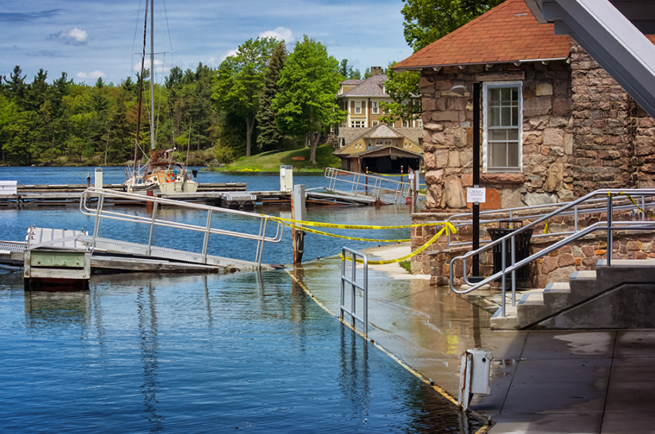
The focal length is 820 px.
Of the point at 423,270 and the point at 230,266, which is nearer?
the point at 423,270

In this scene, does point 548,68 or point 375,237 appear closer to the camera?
point 548,68

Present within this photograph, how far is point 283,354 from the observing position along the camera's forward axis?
11820 millimetres

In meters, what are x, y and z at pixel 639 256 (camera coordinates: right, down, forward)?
(5.77, 0.73, 15.26)

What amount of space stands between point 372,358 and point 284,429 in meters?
3.08

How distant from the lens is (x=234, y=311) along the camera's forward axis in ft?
51.4

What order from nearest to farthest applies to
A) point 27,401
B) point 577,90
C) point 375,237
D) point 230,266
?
point 27,401 < point 577,90 < point 230,266 < point 375,237

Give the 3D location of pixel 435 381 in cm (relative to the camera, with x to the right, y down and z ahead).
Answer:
(129, 196, 975)

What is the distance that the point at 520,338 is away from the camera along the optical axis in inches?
456

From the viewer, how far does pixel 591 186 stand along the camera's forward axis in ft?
56.5

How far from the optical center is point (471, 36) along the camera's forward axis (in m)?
18.4

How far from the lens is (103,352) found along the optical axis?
12.2m

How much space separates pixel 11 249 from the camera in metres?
22.0

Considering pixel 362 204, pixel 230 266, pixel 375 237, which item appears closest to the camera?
pixel 230 266

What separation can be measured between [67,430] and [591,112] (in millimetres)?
12562

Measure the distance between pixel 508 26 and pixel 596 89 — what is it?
2733mm

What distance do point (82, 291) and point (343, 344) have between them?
27.9 ft

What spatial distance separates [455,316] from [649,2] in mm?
6234

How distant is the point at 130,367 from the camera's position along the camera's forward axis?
11171 mm

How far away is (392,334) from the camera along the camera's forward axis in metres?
12.4

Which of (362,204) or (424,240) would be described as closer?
(424,240)

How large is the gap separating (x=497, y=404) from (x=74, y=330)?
26.8 feet

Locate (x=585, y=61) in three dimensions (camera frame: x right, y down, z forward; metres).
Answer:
(5.20, -3.14, 16.69)
